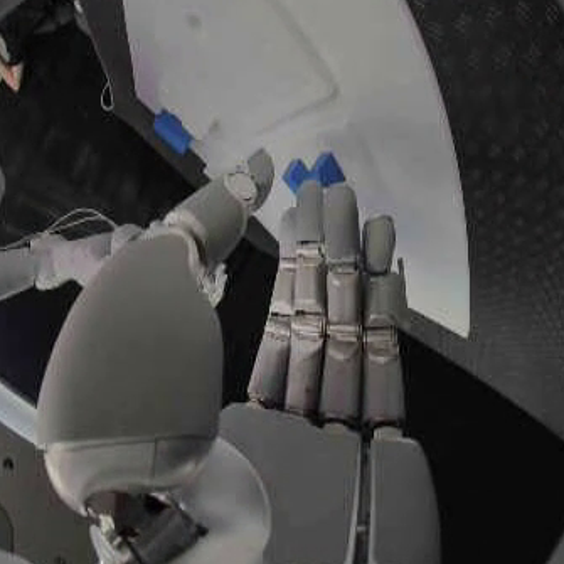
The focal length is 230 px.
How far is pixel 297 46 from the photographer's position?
9.1 cm

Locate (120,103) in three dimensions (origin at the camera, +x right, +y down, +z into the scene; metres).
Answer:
(-0.351, -0.330, 0.370)

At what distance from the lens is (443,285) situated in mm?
176

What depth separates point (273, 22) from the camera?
84 mm

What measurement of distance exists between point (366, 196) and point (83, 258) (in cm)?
43.7

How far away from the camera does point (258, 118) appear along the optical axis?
0.160 meters

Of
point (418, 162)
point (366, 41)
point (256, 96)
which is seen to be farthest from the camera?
point (256, 96)

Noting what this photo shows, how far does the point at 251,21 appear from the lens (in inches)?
3.47

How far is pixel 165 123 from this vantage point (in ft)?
0.809

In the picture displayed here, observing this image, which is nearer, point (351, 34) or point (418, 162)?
point (351, 34)

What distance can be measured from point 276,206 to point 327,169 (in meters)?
0.162

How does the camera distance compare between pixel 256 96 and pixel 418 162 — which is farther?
pixel 256 96

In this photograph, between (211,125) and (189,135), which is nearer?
(211,125)

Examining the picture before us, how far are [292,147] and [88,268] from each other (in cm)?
37.4

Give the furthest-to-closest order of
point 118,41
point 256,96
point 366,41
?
point 118,41 → point 256,96 → point 366,41

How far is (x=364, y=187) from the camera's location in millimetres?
151

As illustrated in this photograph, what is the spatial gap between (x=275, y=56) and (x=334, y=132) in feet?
0.169

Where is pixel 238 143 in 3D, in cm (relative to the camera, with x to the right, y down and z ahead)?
(-4.3, -11.8, 22.3)

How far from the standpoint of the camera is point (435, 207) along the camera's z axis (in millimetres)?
126

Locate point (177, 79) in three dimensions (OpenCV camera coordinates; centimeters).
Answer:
(-9.2, -15.4, 16.7)

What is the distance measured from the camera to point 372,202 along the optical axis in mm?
166

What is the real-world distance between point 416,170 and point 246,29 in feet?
0.370
